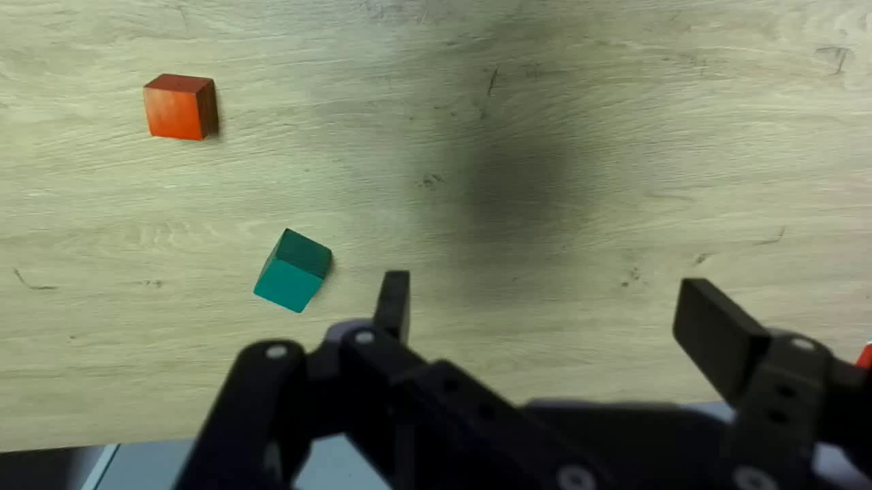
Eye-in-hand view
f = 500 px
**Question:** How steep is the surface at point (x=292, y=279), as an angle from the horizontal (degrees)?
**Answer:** 15°

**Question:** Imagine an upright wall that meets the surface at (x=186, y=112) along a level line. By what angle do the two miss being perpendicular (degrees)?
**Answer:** 1°

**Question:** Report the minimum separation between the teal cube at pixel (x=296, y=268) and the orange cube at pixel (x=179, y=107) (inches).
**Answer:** 4.4 inches

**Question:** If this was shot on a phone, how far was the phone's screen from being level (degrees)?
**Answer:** 34°

